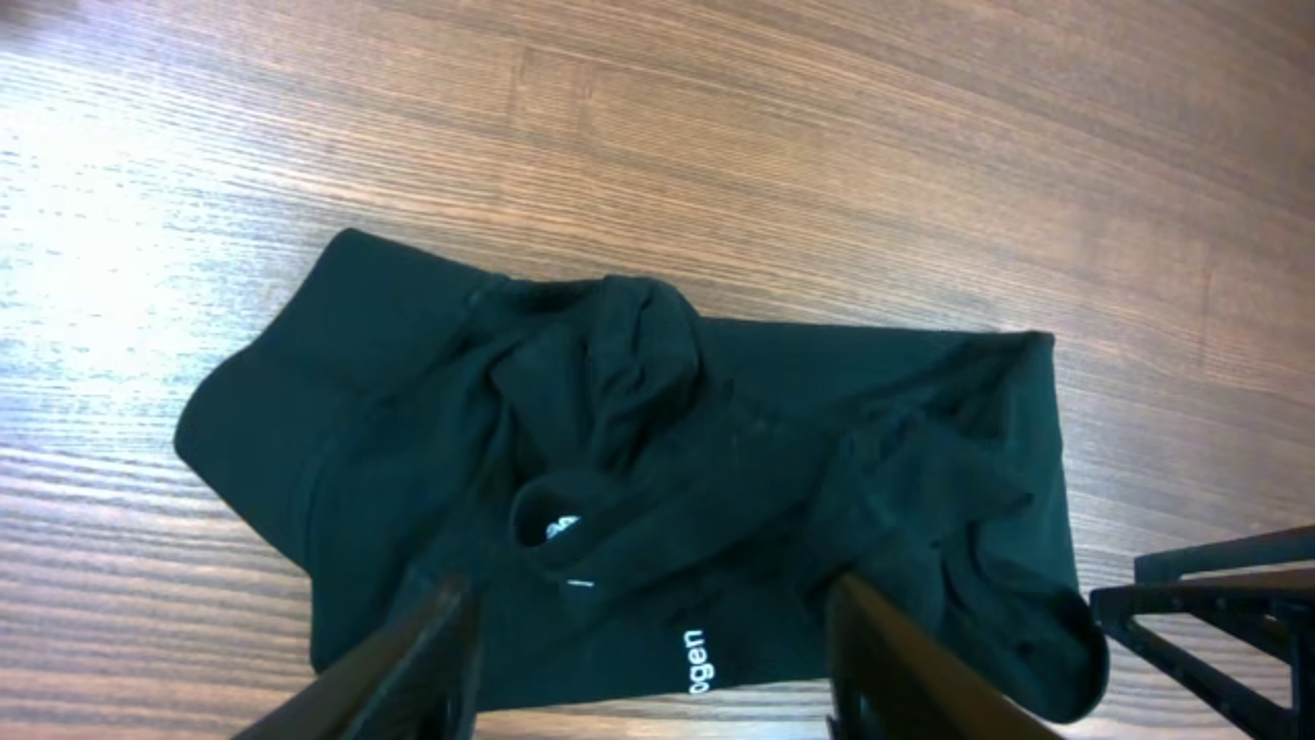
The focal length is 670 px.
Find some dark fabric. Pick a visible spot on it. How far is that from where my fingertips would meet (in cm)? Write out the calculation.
Where the fingertips would meet: at (652, 607), depth: about 9.5 cm
Dark fabric: at (459, 403), depth: about 26.7 cm
Ahead = object depth - fingertip depth = 26.7 - 9.5 = 17.2 cm
Right of the fingertips: about -7.9 cm
Down from the fingertips: about -2.1 cm
Straight-line distance = sqrt(ahead^2 + right^2 + down^2) = sqrt(17.2^2 + (-7.9)^2 + (-2.1)^2) = 19.0 cm
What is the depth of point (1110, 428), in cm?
42.2
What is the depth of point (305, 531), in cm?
25.3
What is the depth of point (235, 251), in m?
0.29
